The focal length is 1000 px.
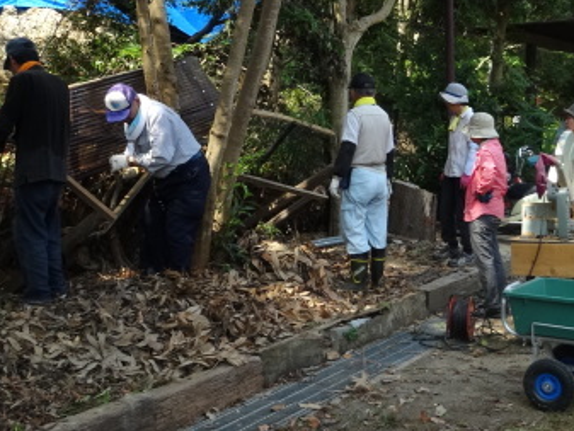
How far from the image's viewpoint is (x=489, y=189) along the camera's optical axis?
314 inches

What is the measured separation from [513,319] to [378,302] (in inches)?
91.9

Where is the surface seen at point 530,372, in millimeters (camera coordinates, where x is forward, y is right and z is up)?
(6080, 1465, -935)

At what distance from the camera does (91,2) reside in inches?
517

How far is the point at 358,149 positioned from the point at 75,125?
2.60 meters

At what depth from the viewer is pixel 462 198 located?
10.4 metres

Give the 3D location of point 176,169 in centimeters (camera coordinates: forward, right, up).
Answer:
(763, -84, 36)

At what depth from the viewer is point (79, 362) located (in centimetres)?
595

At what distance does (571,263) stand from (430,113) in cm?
728

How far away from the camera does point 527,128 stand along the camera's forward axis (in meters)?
15.1

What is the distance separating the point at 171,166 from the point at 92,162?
58cm

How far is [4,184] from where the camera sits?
6971 mm

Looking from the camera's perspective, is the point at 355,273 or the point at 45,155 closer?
the point at 45,155

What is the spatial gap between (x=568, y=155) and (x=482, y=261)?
1203mm

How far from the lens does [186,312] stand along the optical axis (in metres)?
6.86

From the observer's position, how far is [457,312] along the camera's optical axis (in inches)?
298

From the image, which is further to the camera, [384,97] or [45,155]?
[384,97]

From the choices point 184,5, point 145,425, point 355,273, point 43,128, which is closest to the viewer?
point 145,425

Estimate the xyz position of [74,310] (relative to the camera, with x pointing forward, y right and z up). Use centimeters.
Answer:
(668, -140, -62)

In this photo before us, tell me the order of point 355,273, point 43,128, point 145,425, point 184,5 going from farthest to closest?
1. point 184,5
2. point 355,273
3. point 43,128
4. point 145,425

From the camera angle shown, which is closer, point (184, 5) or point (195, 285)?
point (195, 285)

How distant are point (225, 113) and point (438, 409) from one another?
10.2ft

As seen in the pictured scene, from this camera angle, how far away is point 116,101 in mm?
7230
